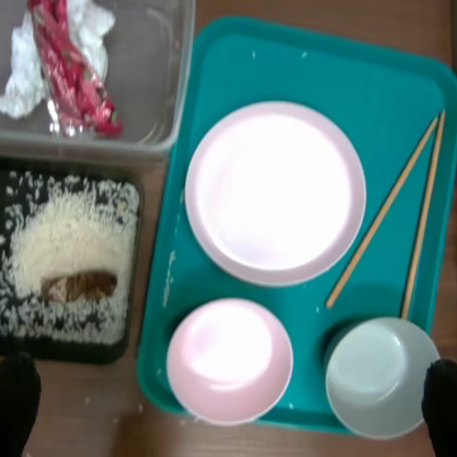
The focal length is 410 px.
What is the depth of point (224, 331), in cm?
42.9
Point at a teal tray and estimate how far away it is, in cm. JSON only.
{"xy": [380, 88], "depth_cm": 45.1}
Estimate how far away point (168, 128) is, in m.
0.422
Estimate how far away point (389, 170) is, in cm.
45.3
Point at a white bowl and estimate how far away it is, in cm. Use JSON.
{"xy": [276, 177], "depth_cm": 43.5}
